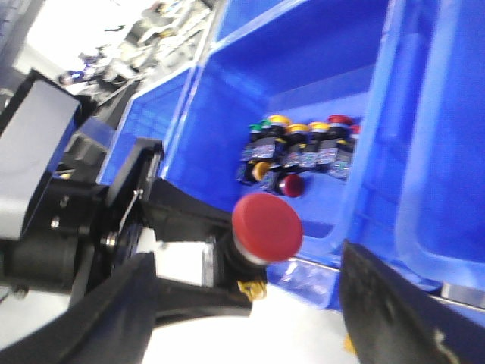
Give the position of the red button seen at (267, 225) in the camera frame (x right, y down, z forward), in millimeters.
(10, 24, 175)

